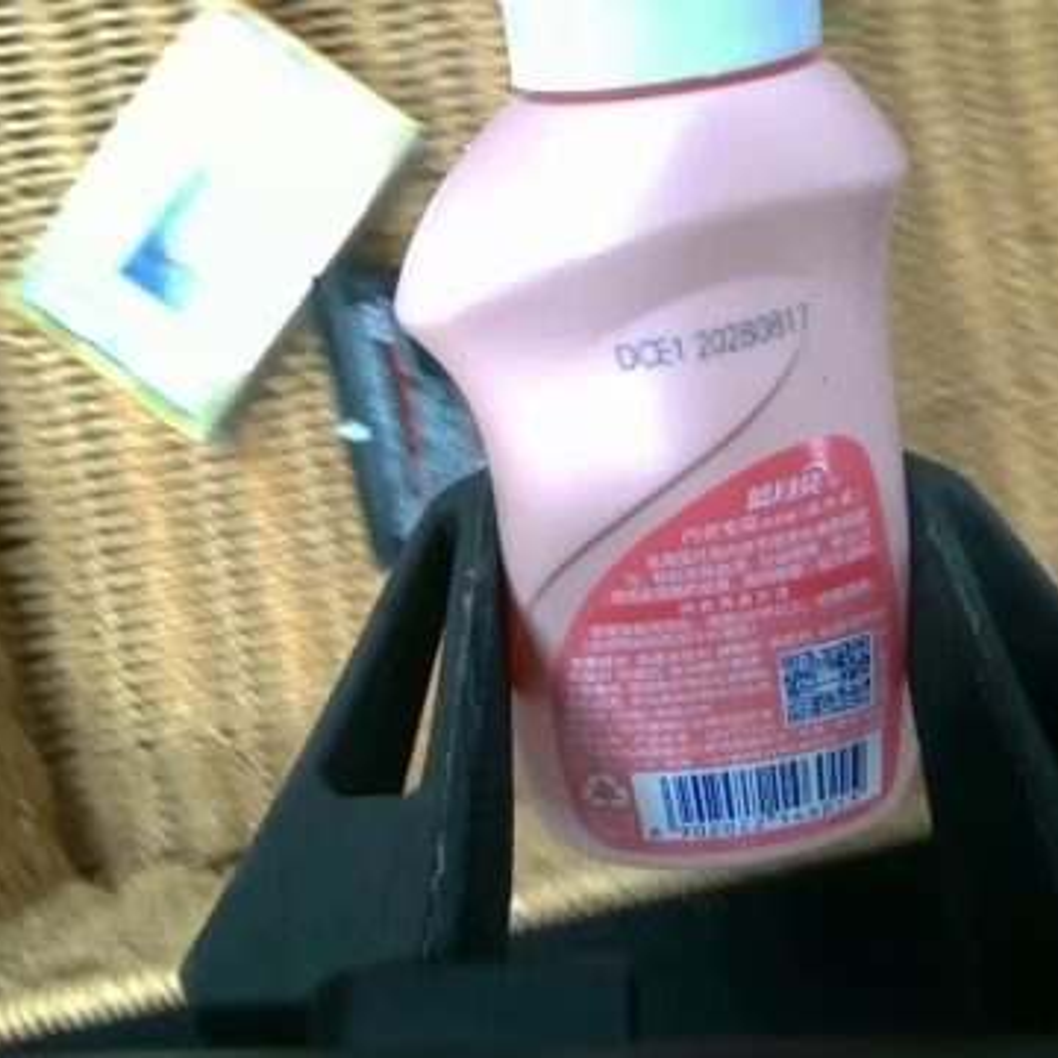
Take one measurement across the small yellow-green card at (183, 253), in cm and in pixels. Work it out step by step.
Actual span: about 9.6 cm
Edge pixels: (102, 370), (320, 57)
Apparent span = sqrt((320 - 102)^2 + (370 - 57)^2) = 381 px
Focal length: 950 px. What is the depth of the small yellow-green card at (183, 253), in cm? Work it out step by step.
Distance = focal length * actual span / apparent span = 950 * 9.6 / 381 = 23.9 cm
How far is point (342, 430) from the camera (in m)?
0.235
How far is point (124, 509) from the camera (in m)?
0.256
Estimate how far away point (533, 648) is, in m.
0.105
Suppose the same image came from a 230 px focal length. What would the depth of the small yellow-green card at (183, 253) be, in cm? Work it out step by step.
Distance = focal length * actual span / apparent span = 230 * 9.6 / 381 = 5.8 cm
